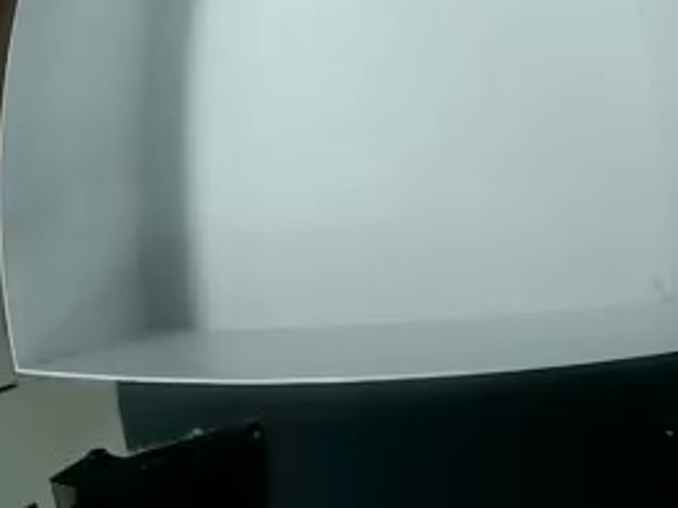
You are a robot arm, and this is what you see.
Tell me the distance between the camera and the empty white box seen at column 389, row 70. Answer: 341mm
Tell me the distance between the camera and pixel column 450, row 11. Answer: 330mm
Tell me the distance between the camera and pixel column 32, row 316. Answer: 267mm
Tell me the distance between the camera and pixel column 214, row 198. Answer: 370mm
